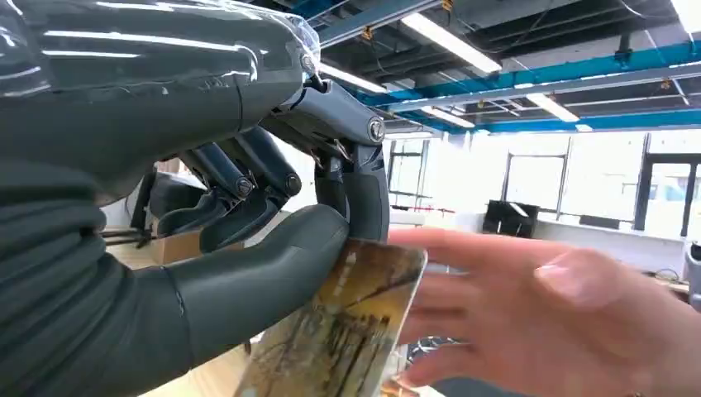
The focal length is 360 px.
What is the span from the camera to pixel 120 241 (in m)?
1.09

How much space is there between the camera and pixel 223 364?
0.51 meters
